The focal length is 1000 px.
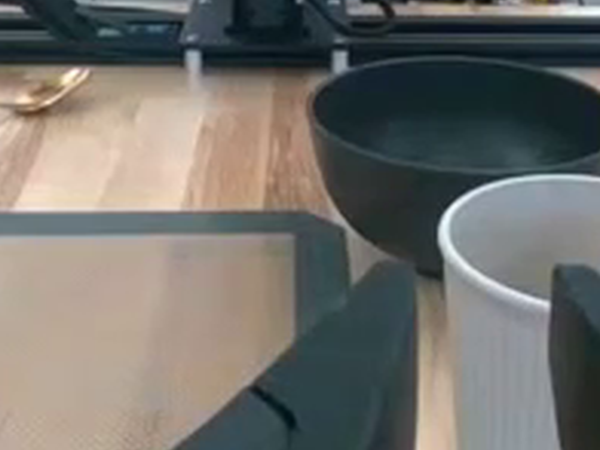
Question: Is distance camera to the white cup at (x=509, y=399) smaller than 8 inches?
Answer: No.

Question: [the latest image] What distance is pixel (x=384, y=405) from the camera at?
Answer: 2.9 inches.

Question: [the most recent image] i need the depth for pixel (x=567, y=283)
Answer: 3.8 inches.

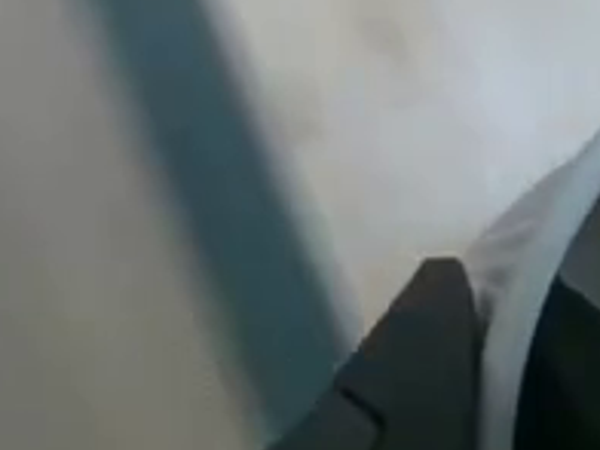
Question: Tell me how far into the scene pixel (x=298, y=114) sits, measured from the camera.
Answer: 8.4 inches.

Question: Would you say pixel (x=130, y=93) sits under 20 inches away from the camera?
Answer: Yes.

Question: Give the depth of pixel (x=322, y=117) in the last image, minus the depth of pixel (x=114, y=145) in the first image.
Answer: -16.0 inches.

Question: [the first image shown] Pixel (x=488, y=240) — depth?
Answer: 12.3 inches.

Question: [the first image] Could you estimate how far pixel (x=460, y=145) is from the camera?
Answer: 21.9 inches.

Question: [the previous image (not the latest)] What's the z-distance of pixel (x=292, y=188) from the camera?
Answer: 22.2 inches.

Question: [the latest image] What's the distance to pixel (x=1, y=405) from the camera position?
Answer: 8.4 inches.

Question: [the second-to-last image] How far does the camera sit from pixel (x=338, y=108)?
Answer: 20.9 inches.

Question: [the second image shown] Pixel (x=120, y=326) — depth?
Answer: 8.4 inches.

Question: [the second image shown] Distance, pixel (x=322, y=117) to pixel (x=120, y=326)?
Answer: 2.4 inches.

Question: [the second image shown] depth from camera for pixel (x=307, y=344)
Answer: 8.3 inches.

